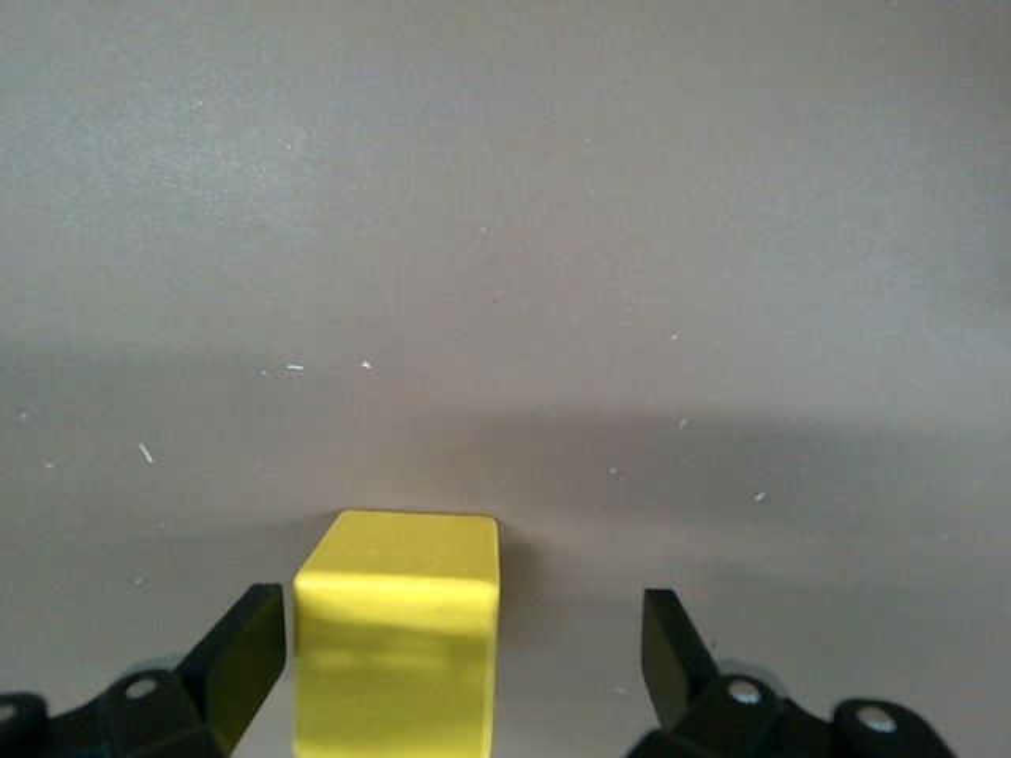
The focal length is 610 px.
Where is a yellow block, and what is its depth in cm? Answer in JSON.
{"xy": [398, 588], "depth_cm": 14.8}
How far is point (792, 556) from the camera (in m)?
0.197
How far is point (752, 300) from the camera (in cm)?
18.6
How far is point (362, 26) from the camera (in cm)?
17.2
